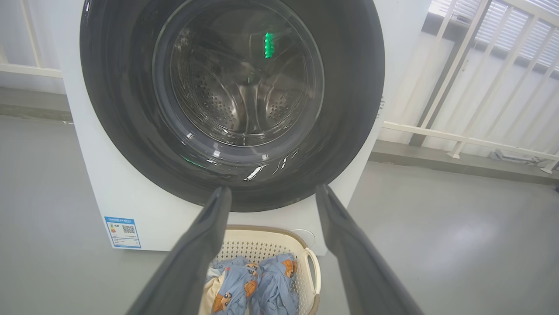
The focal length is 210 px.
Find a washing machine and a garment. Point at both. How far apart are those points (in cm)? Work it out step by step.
Washing machine: at (226, 90), depth ≈ 43.0 cm
Garment: at (274, 301), depth ≈ 47.7 cm
Offset across the image ≈ 46.5 cm
Depth offset = 47.7 − 43.0 = 4.7 cm
Distance = √(offset across the image² + depth offset²) = √(46.5² + 4.7²) = 46.7 cm
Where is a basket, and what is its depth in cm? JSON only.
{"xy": [257, 243], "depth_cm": 57.9}
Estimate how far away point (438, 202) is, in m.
1.136
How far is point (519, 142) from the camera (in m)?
1.588
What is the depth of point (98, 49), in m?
0.310
